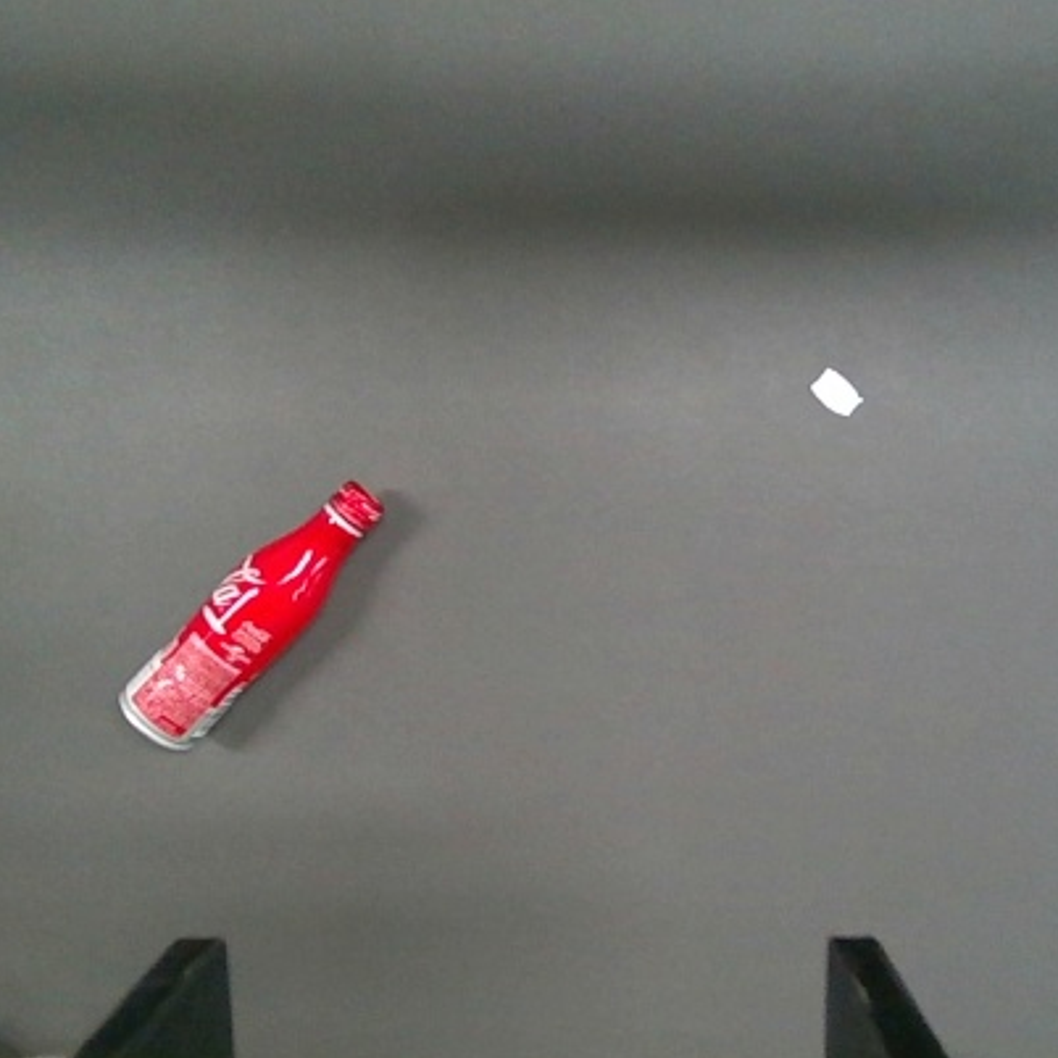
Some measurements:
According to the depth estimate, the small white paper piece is 58.0cm from the camera.
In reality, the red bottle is 4.8cm wide.
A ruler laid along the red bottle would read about 17.8cm.
